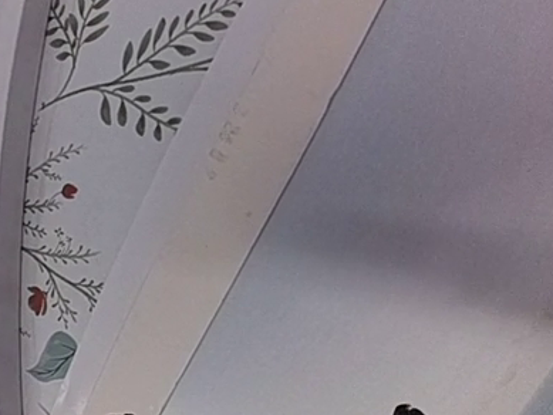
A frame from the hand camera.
- point (431, 184) observed depth: 13 cm
- viewer distance to point (104, 276): 16 cm
- Euclidean point (521, 191)–point (503, 321): 4 cm
- point (521, 191) depth value: 12 cm
- depth to point (503, 321): 12 cm
- which nearer point (408, 53) vs point (0, 122): point (408, 53)
- point (486, 66) / point (104, 276) distance: 14 cm
- distance from camera to point (486, 66): 12 cm
